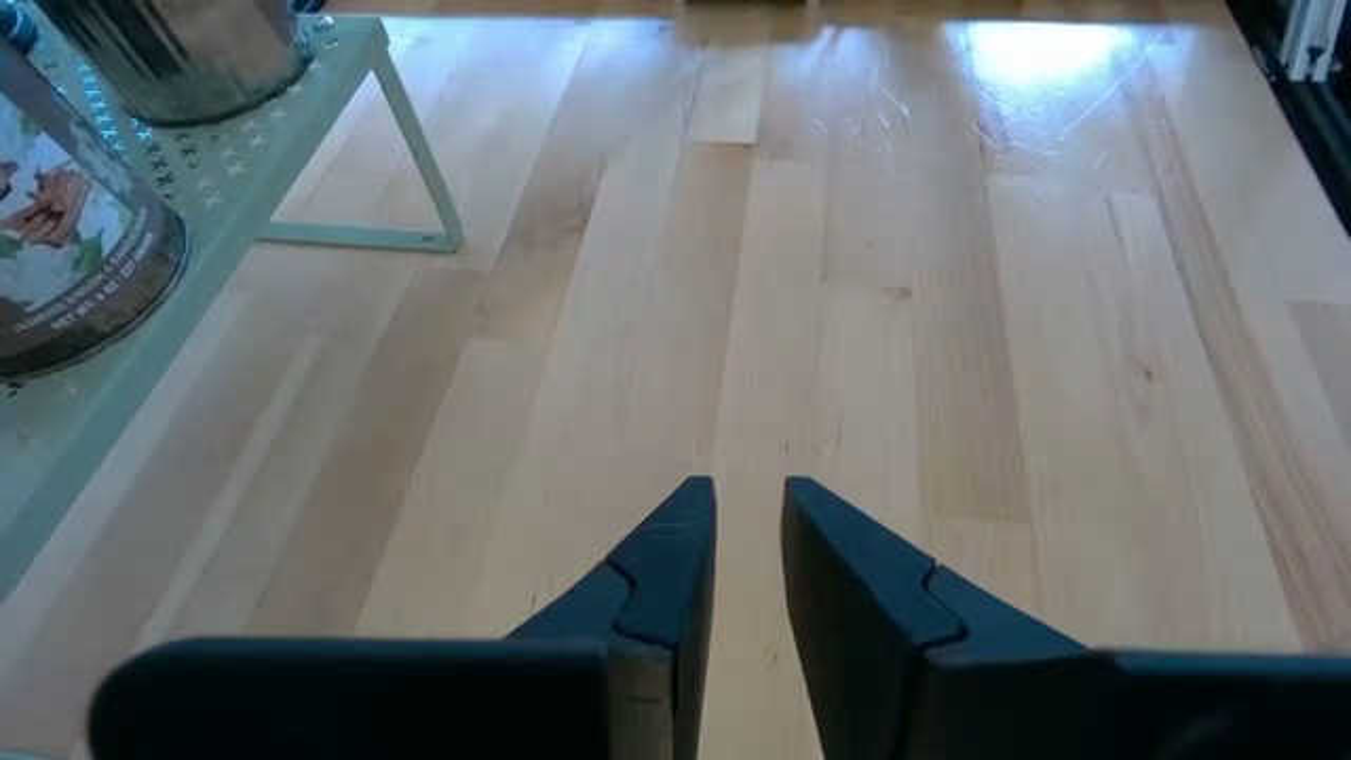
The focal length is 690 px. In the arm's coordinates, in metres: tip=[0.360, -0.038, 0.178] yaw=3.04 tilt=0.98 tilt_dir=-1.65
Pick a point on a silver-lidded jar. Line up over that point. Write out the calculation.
Silver-lidded jar: pixel (195, 60)
Where the gripper would land: (730, 724)
Offset right in the image ≈ -0.188 m
Offset up in the image ≈ 0.191 m
Image right, in the arm's axes = (cos(yaw), sin(yaw)) = (cos(3.04), sin(3.04)) = (-0.995, 0.101)
Image up, in the arm's axes = (-sin(yaw), cos(yaw)) = (-0.101, -0.995)
Move = offset right × image right + offset up × image up = -0.188 × (-0.995, 0.101) + 0.191 × (-0.101, -0.995) = (0.168, -0.209) m
Target = tip + move = (0.360, -0.038) + (0.168, -0.209) = (0.528, -0.247) m
Length of the move = √(0.168² + (-0.209)²) = 0.268 m
Already lined up (within 0.02 m)? 0.268 ≥ 0.02, so no
